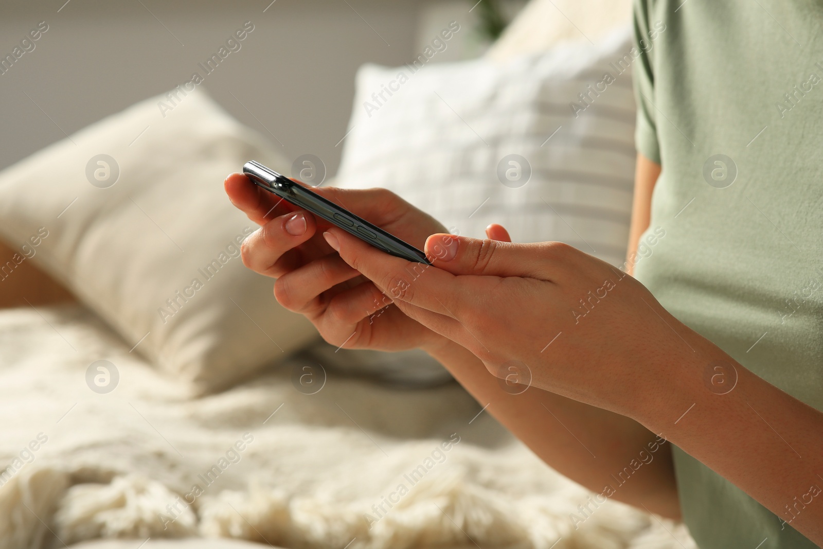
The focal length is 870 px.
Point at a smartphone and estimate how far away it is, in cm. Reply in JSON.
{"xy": [330, 211], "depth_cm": 53.5}
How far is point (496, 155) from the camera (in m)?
0.947
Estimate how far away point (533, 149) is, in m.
0.934
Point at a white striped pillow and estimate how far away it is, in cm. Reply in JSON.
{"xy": [500, 122], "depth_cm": 96.2}
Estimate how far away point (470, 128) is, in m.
0.978
